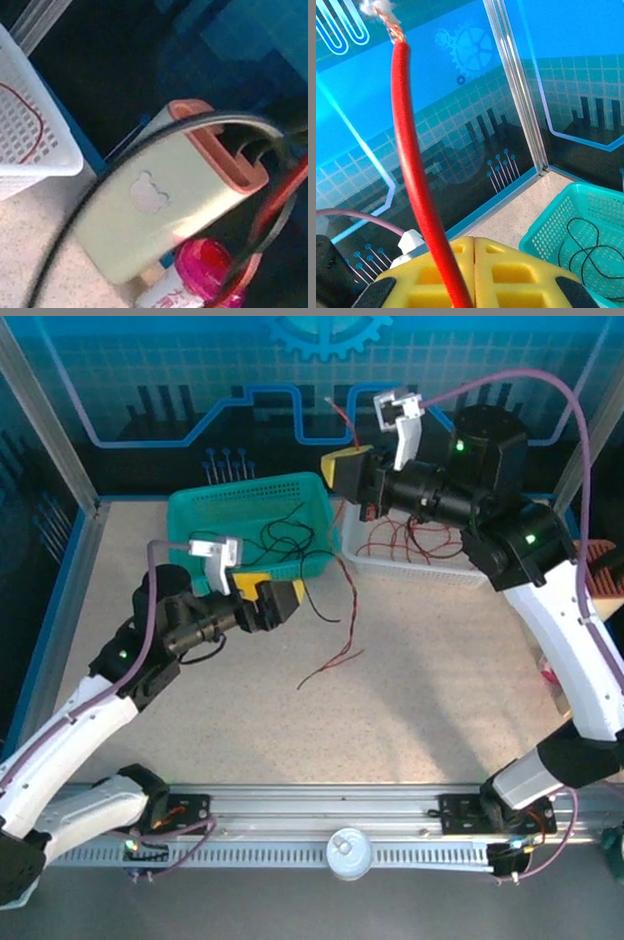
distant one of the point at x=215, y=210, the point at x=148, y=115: The point at x=148, y=115
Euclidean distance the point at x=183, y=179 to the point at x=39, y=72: 43.3 cm
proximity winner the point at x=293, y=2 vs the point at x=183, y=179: The point at x=183, y=179
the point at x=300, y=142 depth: 63.0 cm
